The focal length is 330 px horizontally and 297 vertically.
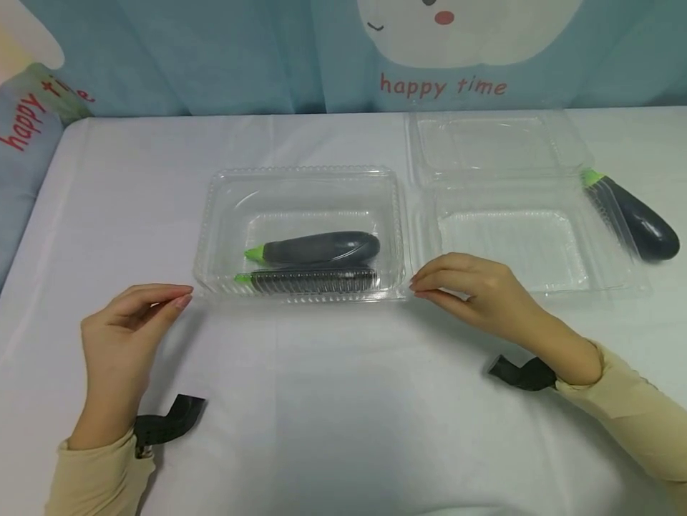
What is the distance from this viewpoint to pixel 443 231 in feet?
1.413

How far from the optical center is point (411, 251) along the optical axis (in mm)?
423

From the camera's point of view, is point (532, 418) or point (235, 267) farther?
point (235, 267)

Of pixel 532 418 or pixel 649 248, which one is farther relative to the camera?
pixel 649 248

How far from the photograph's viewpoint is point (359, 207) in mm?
445

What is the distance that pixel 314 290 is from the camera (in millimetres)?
409

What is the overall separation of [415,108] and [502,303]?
14.39 inches

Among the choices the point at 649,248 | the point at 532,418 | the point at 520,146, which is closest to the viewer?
the point at 532,418

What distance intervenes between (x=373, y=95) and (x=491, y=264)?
0.360 metres

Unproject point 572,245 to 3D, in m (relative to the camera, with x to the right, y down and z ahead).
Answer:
(0.296, -0.018, 0.411)

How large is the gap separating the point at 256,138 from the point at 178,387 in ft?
1.250

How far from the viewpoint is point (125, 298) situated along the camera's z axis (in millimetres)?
299

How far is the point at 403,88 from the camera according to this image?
0.472 meters

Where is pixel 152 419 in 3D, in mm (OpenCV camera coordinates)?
(-176, 166, 319)

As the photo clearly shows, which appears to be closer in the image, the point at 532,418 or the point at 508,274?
the point at 508,274

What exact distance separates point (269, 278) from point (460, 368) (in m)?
0.251

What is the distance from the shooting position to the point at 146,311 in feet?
1.115

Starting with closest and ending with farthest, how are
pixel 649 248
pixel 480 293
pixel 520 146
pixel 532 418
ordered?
pixel 480 293
pixel 532 418
pixel 649 248
pixel 520 146

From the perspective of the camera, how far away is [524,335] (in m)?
0.269

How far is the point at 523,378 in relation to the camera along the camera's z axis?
320mm

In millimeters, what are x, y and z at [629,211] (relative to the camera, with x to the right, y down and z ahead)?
(360, -65, 395)

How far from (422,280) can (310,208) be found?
8.27 inches

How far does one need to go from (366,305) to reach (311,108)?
1.135 ft
